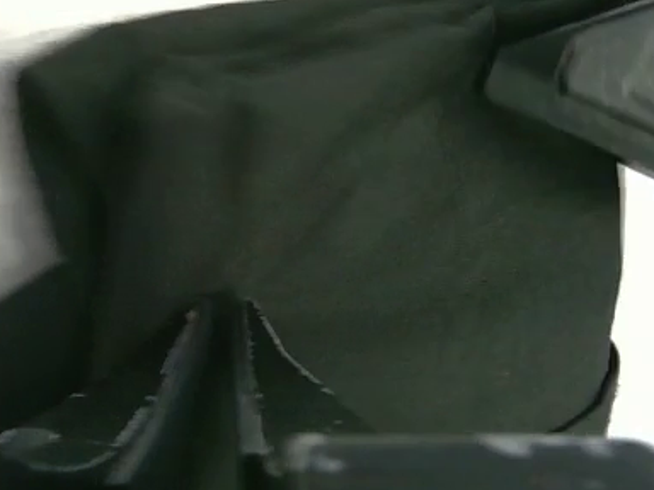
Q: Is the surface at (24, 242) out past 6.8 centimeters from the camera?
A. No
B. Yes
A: B
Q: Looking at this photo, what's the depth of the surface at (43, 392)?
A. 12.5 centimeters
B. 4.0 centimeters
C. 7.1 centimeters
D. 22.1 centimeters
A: A
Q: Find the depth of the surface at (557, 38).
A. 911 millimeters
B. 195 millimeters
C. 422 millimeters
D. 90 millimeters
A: B
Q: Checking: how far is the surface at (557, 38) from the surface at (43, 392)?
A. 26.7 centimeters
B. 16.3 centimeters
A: B
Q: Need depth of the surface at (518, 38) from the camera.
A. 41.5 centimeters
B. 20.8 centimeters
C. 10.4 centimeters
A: B
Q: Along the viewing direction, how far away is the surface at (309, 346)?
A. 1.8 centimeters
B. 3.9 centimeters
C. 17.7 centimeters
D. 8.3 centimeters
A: C
